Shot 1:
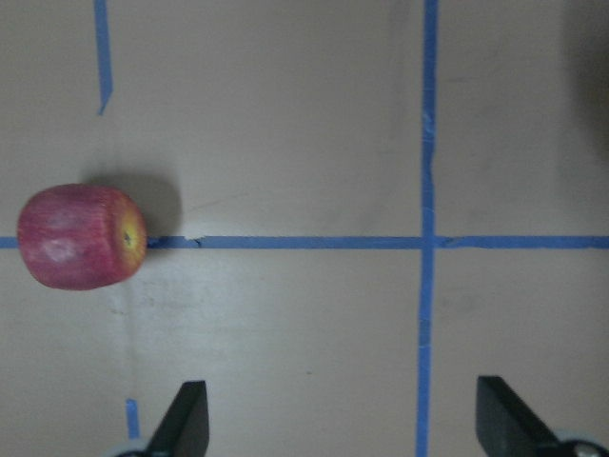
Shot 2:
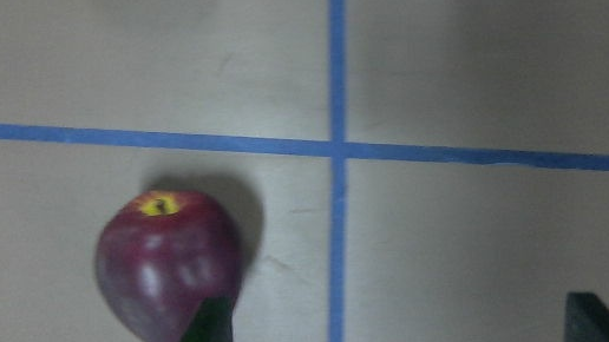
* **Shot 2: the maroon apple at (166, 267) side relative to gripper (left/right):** left
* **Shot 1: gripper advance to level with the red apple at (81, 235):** 5.1 inches
